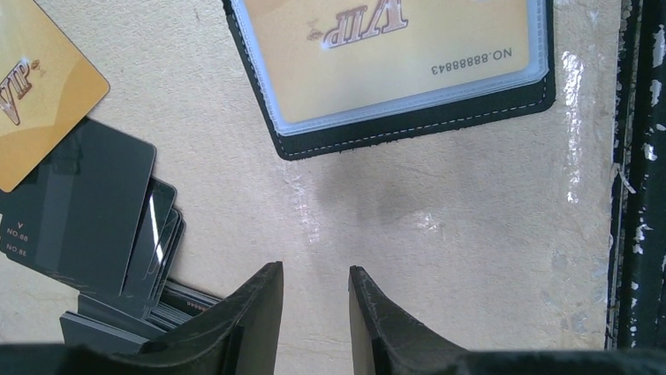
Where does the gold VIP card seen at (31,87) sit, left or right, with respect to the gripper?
Left

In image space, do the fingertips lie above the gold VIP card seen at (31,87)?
No

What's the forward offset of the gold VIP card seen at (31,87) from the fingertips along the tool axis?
71 millimeters

